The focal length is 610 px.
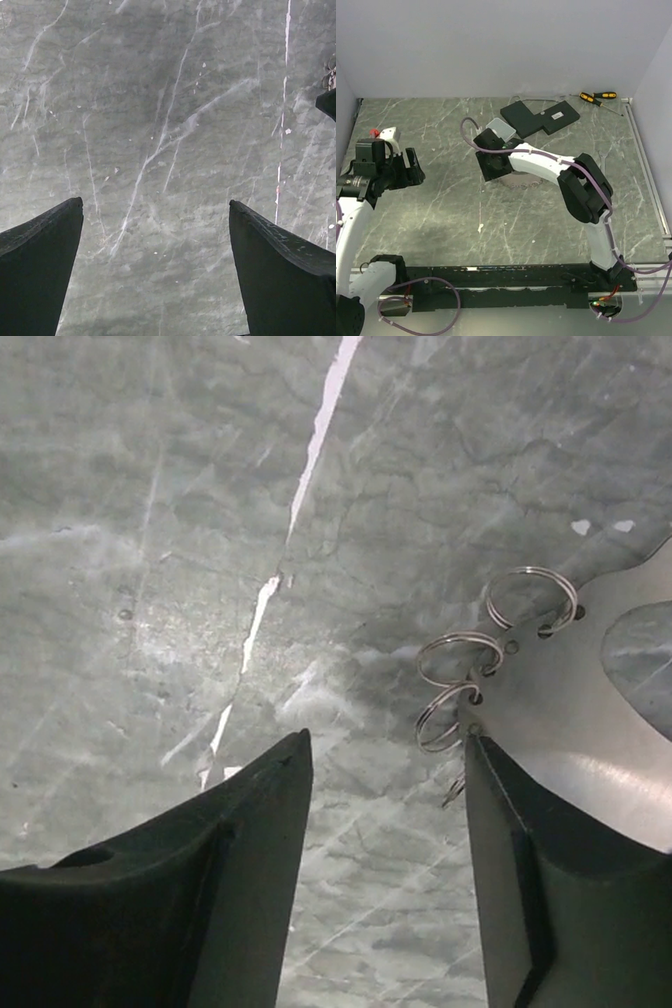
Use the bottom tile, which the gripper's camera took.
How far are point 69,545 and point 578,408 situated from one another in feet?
0.444

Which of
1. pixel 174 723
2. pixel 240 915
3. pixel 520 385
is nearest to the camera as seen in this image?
pixel 240 915

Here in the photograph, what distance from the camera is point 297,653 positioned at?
172mm

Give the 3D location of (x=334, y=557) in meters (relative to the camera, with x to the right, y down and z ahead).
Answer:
(0.000, -0.030, 0.161)

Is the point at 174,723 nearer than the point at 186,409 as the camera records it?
No

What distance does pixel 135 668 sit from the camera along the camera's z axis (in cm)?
18.2

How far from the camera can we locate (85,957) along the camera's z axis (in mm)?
52

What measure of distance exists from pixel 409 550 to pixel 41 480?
0.096 m

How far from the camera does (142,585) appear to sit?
17.2cm

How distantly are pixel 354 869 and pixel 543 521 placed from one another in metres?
0.122

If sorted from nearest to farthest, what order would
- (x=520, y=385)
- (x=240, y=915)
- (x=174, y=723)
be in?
1. (x=240, y=915)
2. (x=520, y=385)
3. (x=174, y=723)

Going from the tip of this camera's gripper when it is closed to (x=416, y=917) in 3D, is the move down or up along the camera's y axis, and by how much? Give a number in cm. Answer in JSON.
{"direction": "down", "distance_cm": 6.4}

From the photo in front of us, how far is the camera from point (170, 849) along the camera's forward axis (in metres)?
0.081

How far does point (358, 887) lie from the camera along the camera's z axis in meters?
0.199

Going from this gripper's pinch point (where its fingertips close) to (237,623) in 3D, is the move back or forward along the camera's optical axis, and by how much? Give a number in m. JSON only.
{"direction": "forward", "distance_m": 0.023}

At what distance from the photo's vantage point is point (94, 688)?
186 mm

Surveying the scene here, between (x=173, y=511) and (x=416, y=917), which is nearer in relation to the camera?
(x=173, y=511)

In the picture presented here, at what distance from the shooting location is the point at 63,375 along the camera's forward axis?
0.509 ft

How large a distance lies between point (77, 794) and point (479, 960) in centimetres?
14.2

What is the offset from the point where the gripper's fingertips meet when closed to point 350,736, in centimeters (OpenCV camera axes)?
(-0.9, 0.1, 3.0)

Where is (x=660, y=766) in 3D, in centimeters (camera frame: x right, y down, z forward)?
(9.5, 2.8, 16.7)

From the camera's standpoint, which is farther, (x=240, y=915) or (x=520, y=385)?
(x=520, y=385)

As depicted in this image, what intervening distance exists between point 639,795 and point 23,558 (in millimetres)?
187

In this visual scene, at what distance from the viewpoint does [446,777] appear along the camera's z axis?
179 mm

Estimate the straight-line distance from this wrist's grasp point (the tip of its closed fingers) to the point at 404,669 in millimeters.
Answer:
28

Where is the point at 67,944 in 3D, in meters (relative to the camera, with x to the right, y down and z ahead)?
(-0.021, 0.021, 0.050)

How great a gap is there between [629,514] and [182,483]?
0.372 feet
